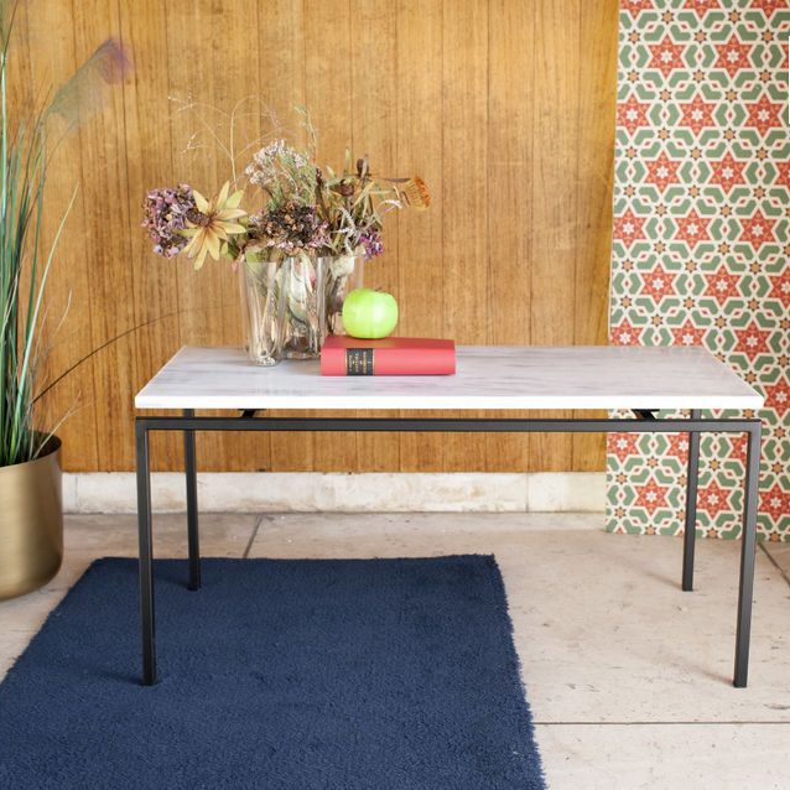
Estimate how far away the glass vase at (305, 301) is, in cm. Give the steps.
Endpoints: (305, 255), (305, 359)
True size ≈ 26.3 cm
Apparent size = 359 - 255 = 104 px
Focal length ≈ 1220 px
Distance = focal length × true size / apparent size = 1220 × 26.3 / 104 = 308.5 cm
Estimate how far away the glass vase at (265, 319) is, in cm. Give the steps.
Endpoints: (261, 261), (267, 366)
True size ≈ 26.3 cm
Apparent size = √((267 - 261)² + (366 - 261)²) = 105 px
Distance = focal length × true size / apparent size = 1220 × 26.3 / 105 = 305.6 cm
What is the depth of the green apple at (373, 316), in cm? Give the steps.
Endpoints: (341, 313), (399, 313)
True size ≈ 14.5 cm
Apparent size = 399 - 341 = 58 px
Distance = focal length × true size / apparent size = 1220 × 14.5 / 58 = 305.0 cm
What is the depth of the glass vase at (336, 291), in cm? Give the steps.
Endpoints: (346, 254), (342, 333)
True size ≈ 20.2 cm
Apparent size = √((346 - 342)² + (333 - 254)²) = 79 px
Distance = focal length × true size / apparent size = 1220 × 20.2 / 79 = 311.9 cm
